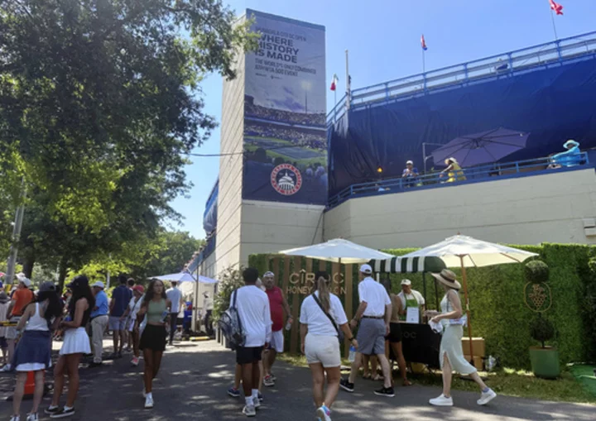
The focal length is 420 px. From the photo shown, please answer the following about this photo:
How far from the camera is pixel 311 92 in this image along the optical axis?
1675cm

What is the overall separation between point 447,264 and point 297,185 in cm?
819

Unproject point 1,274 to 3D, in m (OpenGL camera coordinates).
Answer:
(-12.88, -2.77, -18.19)

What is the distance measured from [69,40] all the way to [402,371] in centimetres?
892

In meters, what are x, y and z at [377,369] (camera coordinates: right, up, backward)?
(1.46, -2.91, -7.67)

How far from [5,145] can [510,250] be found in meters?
9.69

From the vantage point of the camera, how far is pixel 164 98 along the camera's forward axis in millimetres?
9875

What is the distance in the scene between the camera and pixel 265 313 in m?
5.44

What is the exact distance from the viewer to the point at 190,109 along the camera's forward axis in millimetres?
11391

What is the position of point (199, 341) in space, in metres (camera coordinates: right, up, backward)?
(-3.40, -4.49, -14.38)

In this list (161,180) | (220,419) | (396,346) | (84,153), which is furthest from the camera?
(161,180)

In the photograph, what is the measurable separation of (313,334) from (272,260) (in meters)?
6.59

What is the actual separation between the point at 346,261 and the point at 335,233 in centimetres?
601

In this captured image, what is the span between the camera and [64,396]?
6.11m

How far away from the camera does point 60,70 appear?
8422 millimetres

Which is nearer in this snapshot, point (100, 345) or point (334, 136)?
point (100, 345)

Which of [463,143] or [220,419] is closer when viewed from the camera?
[220,419]

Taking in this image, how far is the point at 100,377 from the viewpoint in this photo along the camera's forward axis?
7641 millimetres

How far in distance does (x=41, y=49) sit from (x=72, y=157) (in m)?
2.62

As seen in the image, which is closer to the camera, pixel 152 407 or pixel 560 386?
pixel 152 407

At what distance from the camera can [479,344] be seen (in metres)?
7.84

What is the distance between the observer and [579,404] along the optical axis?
5789 mm

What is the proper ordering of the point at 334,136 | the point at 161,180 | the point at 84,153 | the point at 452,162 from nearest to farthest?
the point at 84,153 < the point at 452,162 < the point at 161,180 < the point at 334,136
